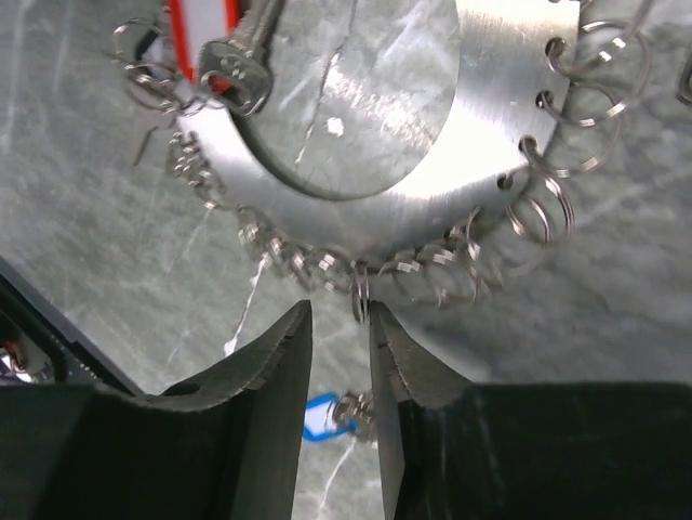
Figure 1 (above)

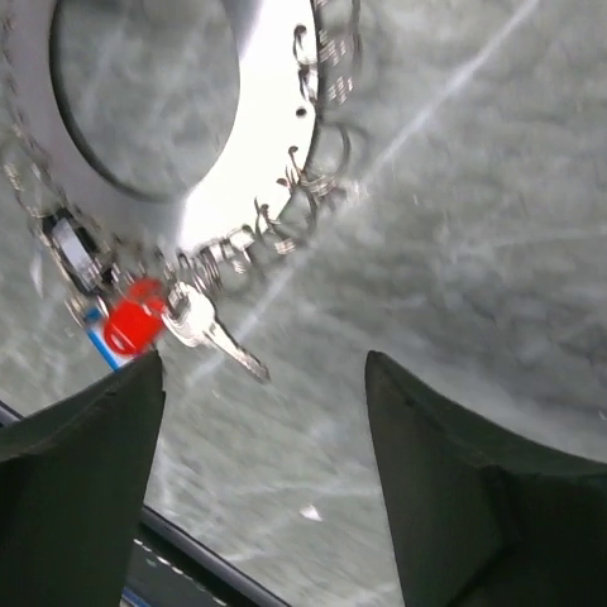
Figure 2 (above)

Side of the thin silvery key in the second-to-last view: left.
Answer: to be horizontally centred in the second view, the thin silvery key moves right.
